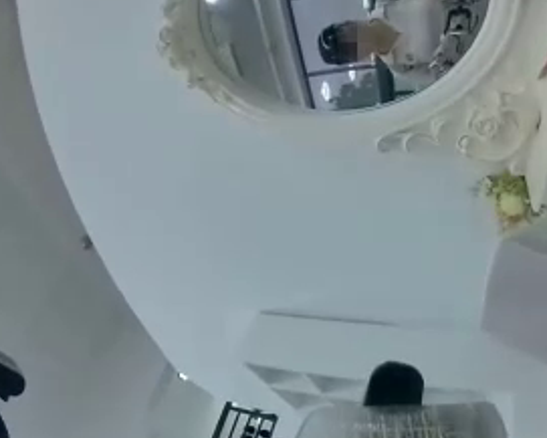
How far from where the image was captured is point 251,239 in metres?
1.081

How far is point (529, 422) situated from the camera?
1.821 feet

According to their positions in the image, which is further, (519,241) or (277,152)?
(277,152)

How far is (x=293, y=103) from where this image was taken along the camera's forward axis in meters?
0.718

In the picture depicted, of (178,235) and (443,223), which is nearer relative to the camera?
(443,223)

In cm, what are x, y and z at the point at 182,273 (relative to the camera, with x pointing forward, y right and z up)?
(145.2, -42.0, -23.4)

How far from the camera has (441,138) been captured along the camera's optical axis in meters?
0.553

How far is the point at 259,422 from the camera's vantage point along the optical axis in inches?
130.64

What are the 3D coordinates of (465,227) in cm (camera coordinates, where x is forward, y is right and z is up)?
(67.0, 47.2, 0.0)

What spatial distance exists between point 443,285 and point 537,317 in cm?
32.3

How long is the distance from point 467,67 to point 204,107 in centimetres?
60.0

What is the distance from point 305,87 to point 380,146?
213 mm

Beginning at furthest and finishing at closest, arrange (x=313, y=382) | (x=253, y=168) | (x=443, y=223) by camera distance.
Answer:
(x=313, y=382), (x=253, y=168), (x=443, y=223)

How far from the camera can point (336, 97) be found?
67.4 centimetres

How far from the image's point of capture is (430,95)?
1.699 ft

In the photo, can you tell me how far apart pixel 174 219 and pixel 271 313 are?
1.907ft

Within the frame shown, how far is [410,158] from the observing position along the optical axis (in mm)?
641

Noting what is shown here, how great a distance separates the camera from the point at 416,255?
80.4 centimetres

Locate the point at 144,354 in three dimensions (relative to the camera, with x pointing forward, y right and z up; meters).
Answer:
(4.426, -2.030, -1.865)

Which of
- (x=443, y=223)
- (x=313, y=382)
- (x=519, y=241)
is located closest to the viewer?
(x=519, y=241)

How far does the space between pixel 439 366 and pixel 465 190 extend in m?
0.656

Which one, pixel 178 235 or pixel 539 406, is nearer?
pixel 539 406

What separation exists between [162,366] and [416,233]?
4.876 m
